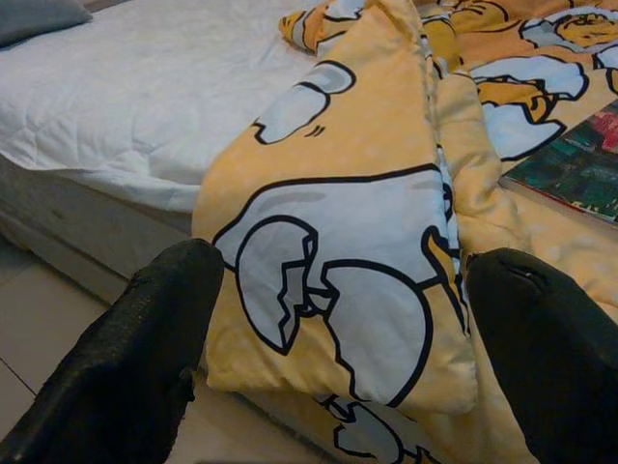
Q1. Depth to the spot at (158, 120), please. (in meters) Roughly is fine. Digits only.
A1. 0.57

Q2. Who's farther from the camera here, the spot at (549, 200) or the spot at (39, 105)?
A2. spot at (39, 105)

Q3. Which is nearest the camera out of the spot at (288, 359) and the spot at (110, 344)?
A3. spot at (110, 344)

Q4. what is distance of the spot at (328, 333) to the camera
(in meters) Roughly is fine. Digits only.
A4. 0.33

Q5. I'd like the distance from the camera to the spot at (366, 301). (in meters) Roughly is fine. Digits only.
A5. 0.30

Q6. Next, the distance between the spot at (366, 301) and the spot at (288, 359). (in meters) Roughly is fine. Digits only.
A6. 0.11

